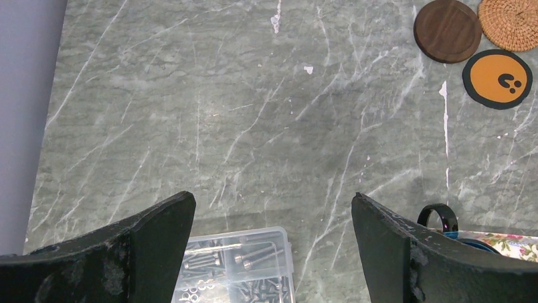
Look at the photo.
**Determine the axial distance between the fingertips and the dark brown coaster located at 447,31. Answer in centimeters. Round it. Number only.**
30

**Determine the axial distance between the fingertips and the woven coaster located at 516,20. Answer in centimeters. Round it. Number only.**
31

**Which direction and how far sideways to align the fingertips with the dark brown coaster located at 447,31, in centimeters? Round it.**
right 22

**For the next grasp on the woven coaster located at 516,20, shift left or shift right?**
right

